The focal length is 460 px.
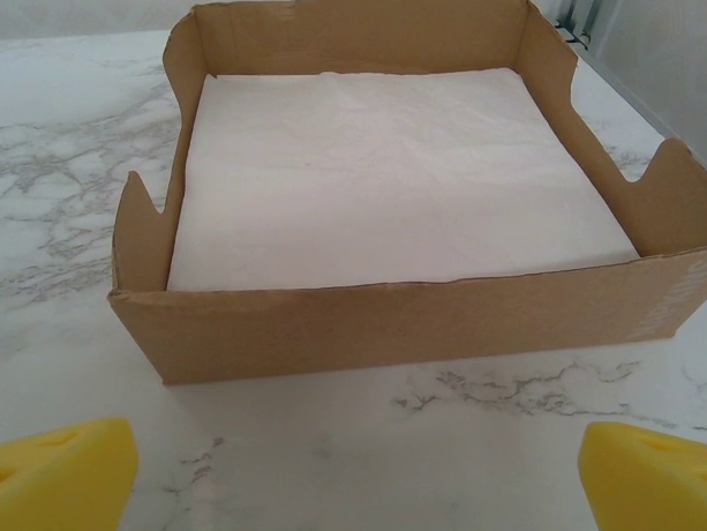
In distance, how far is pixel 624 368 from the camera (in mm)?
175

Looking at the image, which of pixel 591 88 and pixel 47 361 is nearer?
pixel 47 361

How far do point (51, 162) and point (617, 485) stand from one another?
11.73 inches

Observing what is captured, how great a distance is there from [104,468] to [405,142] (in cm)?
19.7

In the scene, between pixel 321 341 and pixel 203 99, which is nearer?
pixel 321 341

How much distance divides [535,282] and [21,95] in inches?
13.58

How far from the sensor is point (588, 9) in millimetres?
411

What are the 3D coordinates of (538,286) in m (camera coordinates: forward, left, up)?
(0.139, -0.057, -0.007)

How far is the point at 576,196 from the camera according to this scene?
0.699ft

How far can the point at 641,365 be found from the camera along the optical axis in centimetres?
17.6

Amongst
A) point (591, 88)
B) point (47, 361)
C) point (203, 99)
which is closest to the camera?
point (47, 361)

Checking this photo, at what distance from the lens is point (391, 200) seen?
0.208 m

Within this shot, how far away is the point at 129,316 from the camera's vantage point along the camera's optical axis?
0.441 feet

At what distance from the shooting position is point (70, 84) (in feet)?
1.023

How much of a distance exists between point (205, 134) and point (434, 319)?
0.161 meters

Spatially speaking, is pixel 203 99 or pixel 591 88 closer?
pixel 203 99

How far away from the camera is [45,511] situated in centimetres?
6.9

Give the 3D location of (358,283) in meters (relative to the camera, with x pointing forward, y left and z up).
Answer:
(0.177, -0.002, -0.007)

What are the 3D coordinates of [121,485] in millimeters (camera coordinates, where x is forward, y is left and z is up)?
(89, 46, -44)

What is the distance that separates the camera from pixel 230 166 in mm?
221

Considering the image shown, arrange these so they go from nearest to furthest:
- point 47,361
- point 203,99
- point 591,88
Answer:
point 47,361, point 203,99, point 591,88

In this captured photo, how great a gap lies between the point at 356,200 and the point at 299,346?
80 mm

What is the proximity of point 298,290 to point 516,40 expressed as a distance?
245 millimetres
